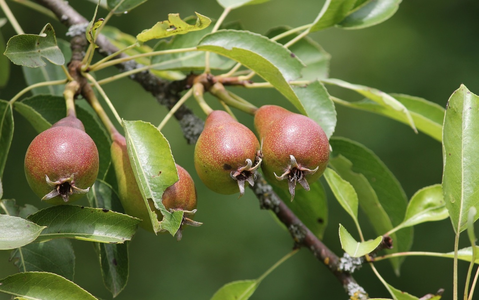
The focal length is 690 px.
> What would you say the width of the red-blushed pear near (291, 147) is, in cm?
3 cm
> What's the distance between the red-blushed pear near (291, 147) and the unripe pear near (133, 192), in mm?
76 mm
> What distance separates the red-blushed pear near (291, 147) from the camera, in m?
0.31 m
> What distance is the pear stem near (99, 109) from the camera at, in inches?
14 in
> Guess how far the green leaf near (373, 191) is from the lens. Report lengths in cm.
40 cm
